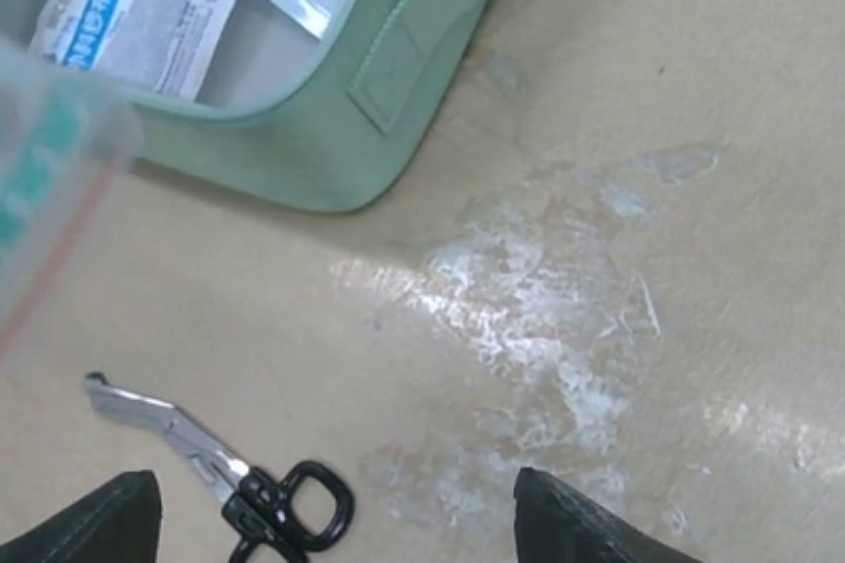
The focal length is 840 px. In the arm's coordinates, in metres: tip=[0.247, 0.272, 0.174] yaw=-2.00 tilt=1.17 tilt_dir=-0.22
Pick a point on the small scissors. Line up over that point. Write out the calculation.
Small scissors: pixel (260, 504)
Where the gripper would land: (536, 543)
Offset right in the image: about -0.107 m
Offset up in the image: about 0.017 m
Image right, in the arm's axes = (cos(yaw), sin(yaw)) = (cos(-2.00), sin(-2.00)) = (-0.416, -0.909)
Image up, in the arm's axes = (-sin(yaw), cos(yaw)) = (0.909, -0.416)
Move = offset right * image right + offset up * image up = -0.107 * (-0.416, -0.909) + 0.017 * (0.909, -0.416) = (0.060, 0.090) m
Target = tip + move = (0.247, 0.272) + (0.060, 0.090) = (0.307, 0.362) m
Distance to move = sqrt(0.060^2 + 0.090^2) = 0.108 m
Already lined up (within 0.02 m)? 0.108 >= 0.02, so no
